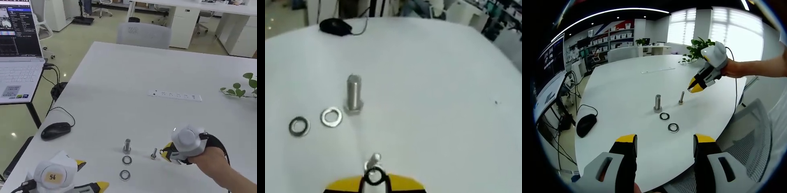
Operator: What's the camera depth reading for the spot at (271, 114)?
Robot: 0.190 meters
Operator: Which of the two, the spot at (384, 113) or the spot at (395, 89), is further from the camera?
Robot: the spot at (395, 89)
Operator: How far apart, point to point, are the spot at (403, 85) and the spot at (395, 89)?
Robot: 0.022 meters
